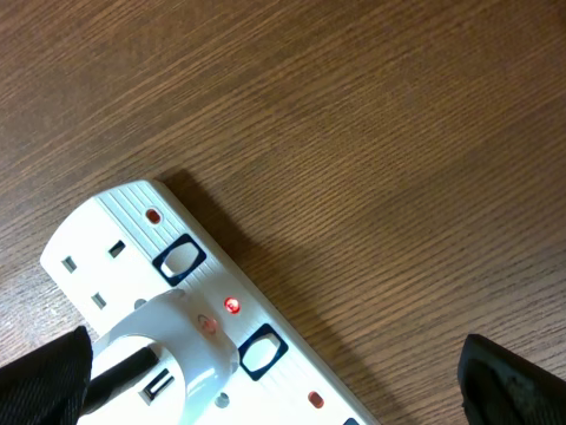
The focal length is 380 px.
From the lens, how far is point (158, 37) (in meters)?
0.193

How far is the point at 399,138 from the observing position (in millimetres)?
177

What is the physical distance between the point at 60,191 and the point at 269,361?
0.464 feet

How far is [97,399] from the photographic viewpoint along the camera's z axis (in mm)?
107

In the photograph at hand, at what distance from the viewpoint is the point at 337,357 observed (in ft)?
0.600

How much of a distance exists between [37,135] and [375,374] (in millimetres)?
214

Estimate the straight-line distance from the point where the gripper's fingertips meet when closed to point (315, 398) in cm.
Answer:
8.4

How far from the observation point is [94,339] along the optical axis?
0.199 meters

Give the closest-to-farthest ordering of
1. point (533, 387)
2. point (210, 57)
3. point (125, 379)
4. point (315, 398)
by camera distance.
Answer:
point (533, 387), point (125, 379), point (315, 398), point (210, 57)

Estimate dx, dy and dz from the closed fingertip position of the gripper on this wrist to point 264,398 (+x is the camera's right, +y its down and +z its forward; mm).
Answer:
(-6, 45, 68)

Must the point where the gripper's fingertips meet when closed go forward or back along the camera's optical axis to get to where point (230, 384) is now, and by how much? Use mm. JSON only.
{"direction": "forward", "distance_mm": 68}

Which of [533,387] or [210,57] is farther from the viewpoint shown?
[210,57]

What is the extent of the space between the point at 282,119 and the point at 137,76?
80 mm

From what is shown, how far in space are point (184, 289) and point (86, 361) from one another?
7.6 centimetres

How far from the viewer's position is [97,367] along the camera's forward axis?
0.135m

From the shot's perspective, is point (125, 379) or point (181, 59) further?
point (181, 59)

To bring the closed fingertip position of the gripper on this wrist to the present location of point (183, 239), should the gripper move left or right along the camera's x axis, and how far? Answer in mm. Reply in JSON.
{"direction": "left", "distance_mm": 43}

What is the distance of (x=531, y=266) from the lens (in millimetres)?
170

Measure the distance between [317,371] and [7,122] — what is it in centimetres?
20.9

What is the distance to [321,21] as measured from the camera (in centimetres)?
18.1

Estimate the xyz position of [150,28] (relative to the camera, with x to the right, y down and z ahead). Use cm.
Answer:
(-6.8, -9.4, 19.3)

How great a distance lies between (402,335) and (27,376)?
0.499 ft

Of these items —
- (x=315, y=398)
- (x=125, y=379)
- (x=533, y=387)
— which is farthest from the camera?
(x=315, y=398)

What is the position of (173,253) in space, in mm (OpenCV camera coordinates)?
(-49, 18, 170)

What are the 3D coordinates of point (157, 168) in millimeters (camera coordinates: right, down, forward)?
(-64, -23, 194)

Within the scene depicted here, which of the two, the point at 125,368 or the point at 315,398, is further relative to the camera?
the point at 315,398

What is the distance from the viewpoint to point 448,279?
0.575 ft
